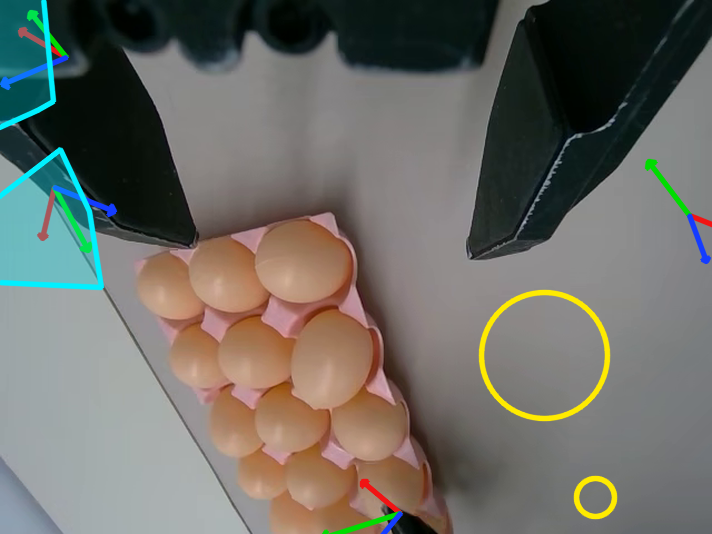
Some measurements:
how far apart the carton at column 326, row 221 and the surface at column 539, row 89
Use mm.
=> 137 millimetres
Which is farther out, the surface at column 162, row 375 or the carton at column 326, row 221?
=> the surface at column 162, row 375
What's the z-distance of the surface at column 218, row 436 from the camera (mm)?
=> 259 millimetres
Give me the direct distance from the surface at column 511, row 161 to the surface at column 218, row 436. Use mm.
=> 246 millimetres
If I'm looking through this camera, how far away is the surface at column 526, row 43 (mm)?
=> 66 millimetres
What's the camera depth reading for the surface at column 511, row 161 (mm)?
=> 74 millimetres
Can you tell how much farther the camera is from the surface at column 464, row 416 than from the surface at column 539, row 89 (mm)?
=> 186 millimetres
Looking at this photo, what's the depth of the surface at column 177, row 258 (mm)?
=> 233 millimetres
